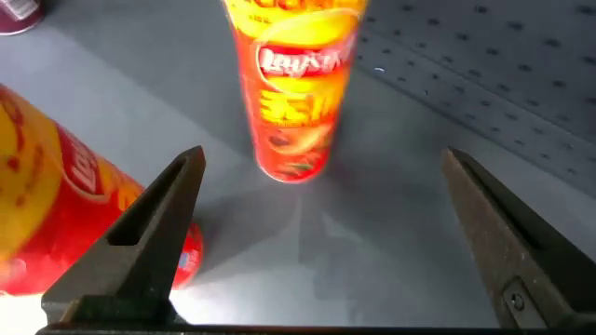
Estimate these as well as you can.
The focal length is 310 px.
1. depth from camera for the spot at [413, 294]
It's roughly 235mm from the lens.
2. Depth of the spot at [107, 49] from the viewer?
328mm from the camera.
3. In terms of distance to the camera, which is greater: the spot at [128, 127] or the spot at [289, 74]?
The spot at [128, 127].
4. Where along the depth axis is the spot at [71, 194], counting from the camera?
It's about 112mm away.
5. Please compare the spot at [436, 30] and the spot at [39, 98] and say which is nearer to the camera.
The spot at [436, 30], it seems.
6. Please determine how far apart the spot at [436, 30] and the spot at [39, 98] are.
Best guess: 376mm.
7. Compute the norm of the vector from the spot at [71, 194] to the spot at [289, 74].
Best guess: 95mm.
